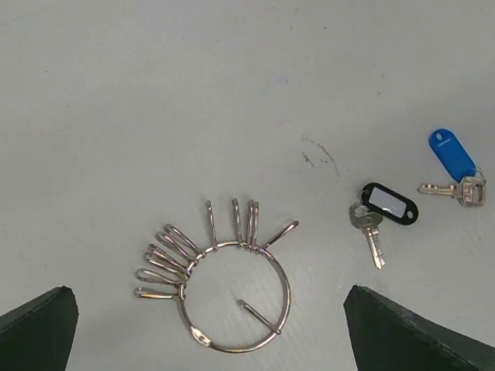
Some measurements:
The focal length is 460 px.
**Question:** Which side of the frame, right or left, is free of the blue tag near (x=452, y=154)?
**Answer:** Left

**Question:** To tow the black tag near (x=388, y=204) further from the centre of the photo, which side of it should the rope be tied to, left or right?
**Answer:** Right

**Question:** If the camera were rotated 180 degrees about its viewing axis, would the black tag near (x=388, y=204) appear to the left of the gripper?
**Answer:** Yes

